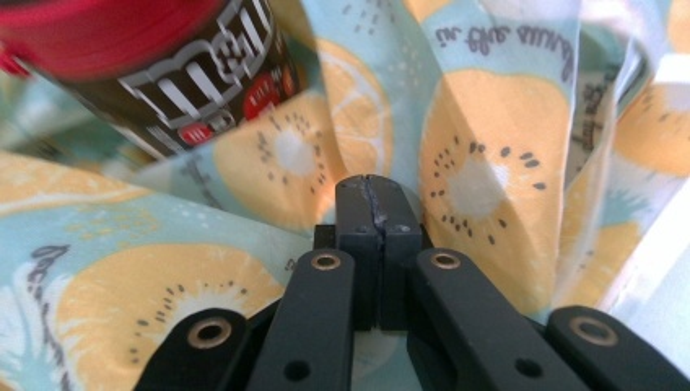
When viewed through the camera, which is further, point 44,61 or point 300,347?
point 44,61

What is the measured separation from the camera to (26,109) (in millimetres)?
117

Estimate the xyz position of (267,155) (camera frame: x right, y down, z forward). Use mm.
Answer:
(-24, -12, 111)

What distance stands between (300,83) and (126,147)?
0.234 ft

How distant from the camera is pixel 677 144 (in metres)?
0.085

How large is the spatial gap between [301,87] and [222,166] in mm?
44

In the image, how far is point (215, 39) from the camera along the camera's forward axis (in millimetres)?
84

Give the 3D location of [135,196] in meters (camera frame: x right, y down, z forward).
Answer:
(-0.053, 0.000, 0.089)

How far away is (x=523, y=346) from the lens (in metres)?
0.051

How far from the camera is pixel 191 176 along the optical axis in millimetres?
112

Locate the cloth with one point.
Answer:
[490,163]

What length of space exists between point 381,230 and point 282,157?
1.85 inches

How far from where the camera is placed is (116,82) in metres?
0.080

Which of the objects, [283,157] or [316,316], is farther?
[283,157]

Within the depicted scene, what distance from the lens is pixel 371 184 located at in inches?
3.74

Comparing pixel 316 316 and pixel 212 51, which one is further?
pixel 212 51

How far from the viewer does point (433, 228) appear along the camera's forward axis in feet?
0.300

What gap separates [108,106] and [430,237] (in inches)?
3.49
